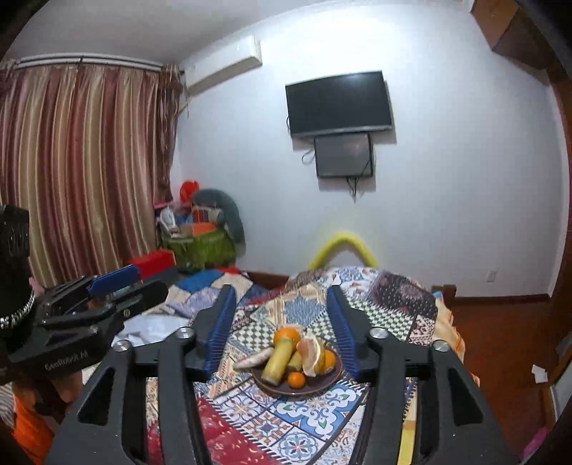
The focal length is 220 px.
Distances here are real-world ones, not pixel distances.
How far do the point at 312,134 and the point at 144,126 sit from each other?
159.0 cm

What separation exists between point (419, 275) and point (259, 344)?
1.381m

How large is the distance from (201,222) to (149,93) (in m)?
1.498

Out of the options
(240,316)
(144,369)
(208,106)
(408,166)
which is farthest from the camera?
(208,106)

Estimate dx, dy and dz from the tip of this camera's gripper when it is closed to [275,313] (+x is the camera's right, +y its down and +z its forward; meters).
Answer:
(-0.014, 0.192, 0.513)

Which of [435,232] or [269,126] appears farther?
[269,126]

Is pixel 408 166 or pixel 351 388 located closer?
pixel 351 388

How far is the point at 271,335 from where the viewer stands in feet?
1.808

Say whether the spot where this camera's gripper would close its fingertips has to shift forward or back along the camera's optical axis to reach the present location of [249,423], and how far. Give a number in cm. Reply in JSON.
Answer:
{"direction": "forward", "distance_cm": 15.1}

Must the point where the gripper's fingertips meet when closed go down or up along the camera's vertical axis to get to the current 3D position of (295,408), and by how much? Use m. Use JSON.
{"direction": "down", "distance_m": 0.274}

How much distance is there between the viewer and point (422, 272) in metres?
1.360

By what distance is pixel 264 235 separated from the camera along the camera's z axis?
1.878 m

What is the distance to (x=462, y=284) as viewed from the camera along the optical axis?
122.3 centimetres

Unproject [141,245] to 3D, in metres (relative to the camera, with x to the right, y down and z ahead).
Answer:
(-1.215, 0.072, 1.675)

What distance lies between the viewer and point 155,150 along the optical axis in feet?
5.932

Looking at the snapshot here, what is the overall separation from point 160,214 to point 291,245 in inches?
49.85

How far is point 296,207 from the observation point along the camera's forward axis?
1.679 metres

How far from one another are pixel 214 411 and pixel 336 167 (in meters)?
1.431

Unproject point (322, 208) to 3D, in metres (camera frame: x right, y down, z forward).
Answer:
(0.311, -0.210, 1.594)

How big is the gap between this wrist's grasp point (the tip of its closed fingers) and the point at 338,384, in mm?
356

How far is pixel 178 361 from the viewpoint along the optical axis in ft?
0.217

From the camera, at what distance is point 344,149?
1.328m

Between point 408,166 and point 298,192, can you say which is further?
point 298,192

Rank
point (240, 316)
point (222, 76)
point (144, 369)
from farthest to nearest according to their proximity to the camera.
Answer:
point (222, 76) → point (240, 316) → point (144, 369)

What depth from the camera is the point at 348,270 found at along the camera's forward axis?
2.581ft

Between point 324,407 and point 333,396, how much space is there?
3.3 cm

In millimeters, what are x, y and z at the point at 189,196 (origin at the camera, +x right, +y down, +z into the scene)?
(-886, -402, 2031)
